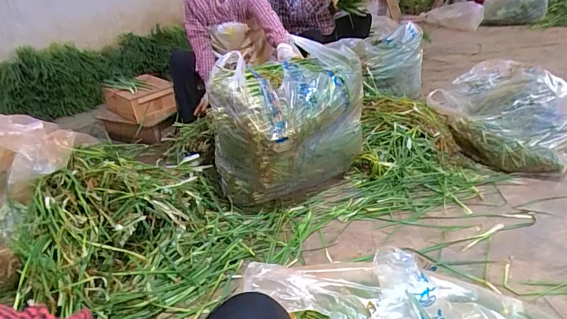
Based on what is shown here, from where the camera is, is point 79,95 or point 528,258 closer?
point 528,258

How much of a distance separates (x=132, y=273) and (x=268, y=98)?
0.658m

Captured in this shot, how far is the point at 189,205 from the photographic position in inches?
49.14

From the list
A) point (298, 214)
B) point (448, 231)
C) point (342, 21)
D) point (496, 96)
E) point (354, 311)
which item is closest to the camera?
point (354, 311)

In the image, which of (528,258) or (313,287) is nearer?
(313,287)

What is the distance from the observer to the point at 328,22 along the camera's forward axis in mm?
2387

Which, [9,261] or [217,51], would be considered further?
[217,51]

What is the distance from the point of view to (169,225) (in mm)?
1188

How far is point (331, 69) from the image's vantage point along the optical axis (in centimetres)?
127.1

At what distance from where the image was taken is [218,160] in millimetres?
1355

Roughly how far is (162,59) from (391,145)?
67.57 inches

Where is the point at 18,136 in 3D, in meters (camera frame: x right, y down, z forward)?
(-0.763, -0.068, 1.082)

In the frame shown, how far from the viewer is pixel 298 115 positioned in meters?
1.166

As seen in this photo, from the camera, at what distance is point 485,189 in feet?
4.381

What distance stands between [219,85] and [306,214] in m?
0.532

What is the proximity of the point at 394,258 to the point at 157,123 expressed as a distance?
143.4cm

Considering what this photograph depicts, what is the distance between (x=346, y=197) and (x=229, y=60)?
67.4 centimetres

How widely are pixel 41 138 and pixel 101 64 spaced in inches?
64.74

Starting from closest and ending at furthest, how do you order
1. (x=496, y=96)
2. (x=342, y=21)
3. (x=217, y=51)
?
(x=496, y=96)
(x=217, y=51)
(x=342, y=21)

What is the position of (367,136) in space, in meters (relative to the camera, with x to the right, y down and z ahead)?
(0.375, -0.105, 1.627)

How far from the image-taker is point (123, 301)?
1.019 meters

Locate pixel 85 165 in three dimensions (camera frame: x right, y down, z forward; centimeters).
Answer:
(-65.3, 1.9, 123.3)

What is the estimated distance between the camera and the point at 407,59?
77.32 inches
